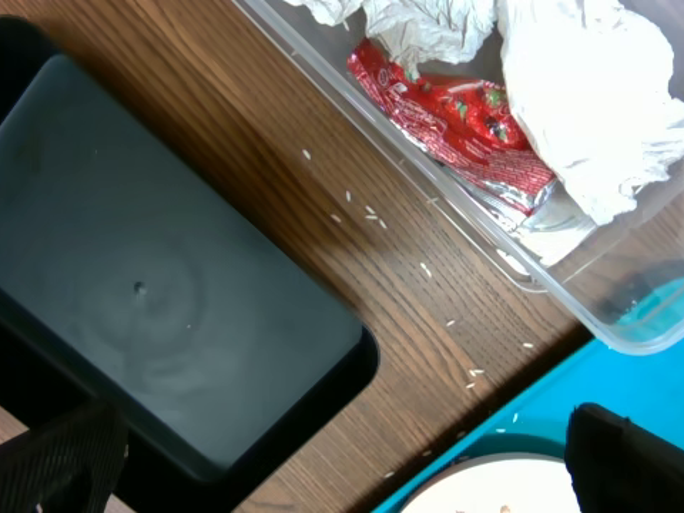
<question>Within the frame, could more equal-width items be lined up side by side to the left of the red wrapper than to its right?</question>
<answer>yes</answer>
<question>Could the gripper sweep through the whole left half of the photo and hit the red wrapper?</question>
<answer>no</answer>
